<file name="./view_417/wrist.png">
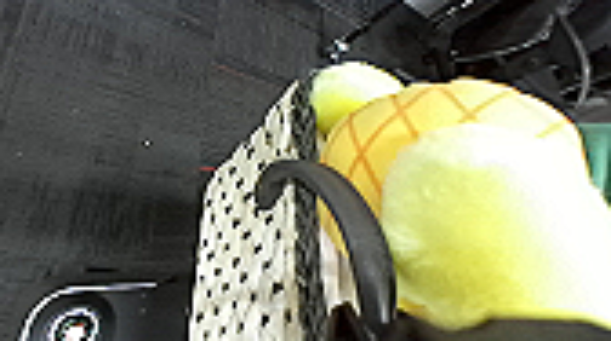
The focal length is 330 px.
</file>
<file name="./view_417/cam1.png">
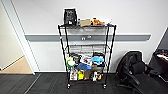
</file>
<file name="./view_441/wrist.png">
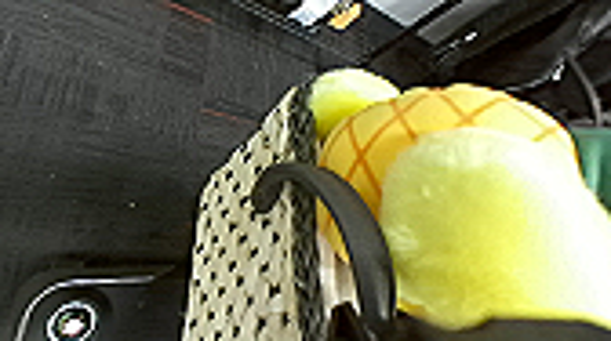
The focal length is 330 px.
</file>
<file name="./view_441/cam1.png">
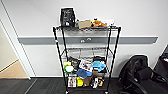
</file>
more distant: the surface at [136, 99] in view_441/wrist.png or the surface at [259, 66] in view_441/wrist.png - the surface at [259, 66] in view_441/wrist.png
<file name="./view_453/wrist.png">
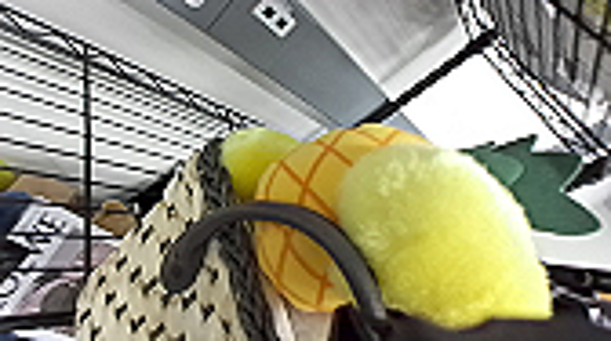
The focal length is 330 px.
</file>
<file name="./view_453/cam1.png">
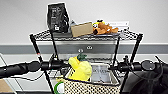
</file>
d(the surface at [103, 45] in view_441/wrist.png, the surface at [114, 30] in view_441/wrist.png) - 53 millimetres
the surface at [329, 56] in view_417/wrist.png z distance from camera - 1227 millimetres
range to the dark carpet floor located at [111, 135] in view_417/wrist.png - 745 millimetres
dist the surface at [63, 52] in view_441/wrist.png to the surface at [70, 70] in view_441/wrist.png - 45 millimetres
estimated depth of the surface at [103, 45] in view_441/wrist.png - 786 millimetres
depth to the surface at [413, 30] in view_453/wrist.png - 656 millimetres
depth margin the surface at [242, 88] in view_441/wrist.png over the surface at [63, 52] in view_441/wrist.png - 265 millimetres
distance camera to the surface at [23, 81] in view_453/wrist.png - 505 millimetres
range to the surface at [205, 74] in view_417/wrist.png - 923 millimetres
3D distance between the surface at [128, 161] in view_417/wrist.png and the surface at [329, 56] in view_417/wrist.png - 811 millimetres
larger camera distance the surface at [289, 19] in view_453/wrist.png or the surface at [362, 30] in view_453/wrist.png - the surface at [362, 30] in view_453/wrist.png
